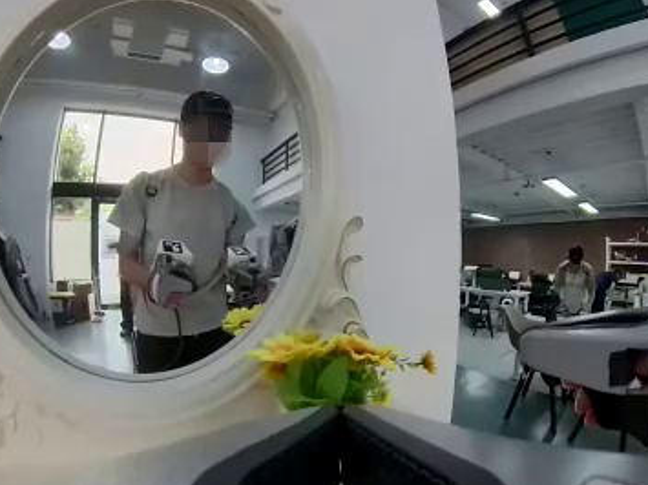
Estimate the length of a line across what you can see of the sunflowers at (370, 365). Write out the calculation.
True size ≈ 22.3 cm
Opposite edges: (260, 371), (435, 363)
Apparent size = sqrt((435 - 260)^2 + (371 - 363)^2) = 175 px
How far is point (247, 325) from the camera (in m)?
0.373
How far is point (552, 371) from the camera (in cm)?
13.5
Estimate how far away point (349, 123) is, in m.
0.426
